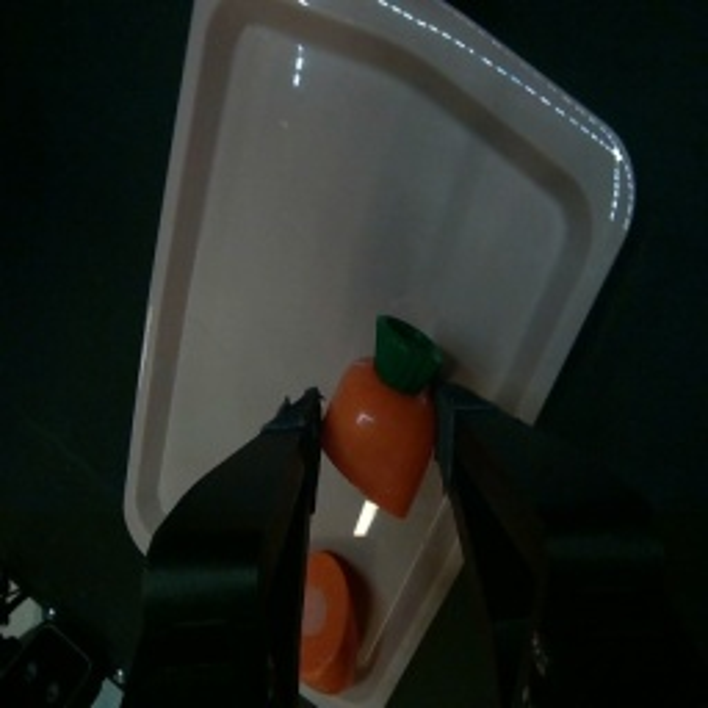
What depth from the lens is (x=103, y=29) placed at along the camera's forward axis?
0.213 m

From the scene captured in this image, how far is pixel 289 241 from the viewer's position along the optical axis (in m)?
0.202

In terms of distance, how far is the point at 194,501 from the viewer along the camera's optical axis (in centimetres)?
8.3

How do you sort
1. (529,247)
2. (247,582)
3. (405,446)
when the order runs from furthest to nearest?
(529,247) > (405,446) > (247,582)

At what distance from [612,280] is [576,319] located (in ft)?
0.055

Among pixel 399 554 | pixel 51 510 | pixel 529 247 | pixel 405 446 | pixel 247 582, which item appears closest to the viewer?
pixel 247 582

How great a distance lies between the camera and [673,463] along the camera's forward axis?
0.562 ft

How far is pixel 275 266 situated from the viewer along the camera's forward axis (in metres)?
0.208

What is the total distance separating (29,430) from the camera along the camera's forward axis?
0.318m

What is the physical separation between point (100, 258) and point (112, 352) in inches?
1.73

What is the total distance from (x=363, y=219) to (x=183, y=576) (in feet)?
0.459

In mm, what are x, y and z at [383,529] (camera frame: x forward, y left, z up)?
(224, -15, -68)

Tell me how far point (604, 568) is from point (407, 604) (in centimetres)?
17.3

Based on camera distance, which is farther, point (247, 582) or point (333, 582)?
point (333, 582)

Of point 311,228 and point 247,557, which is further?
point 311,228

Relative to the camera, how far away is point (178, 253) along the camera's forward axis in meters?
0.216

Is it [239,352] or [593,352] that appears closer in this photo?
[593,352]

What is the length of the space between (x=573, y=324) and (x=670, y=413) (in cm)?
4.7

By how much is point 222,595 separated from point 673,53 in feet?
0.573

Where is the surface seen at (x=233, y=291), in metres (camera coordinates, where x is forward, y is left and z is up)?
(0.219, 0.060, 0.024)

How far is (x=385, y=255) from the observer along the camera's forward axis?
0.615 ft

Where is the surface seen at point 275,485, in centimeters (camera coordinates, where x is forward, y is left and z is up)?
(8.8, 1.6, -2.0)

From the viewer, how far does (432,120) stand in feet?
0.547
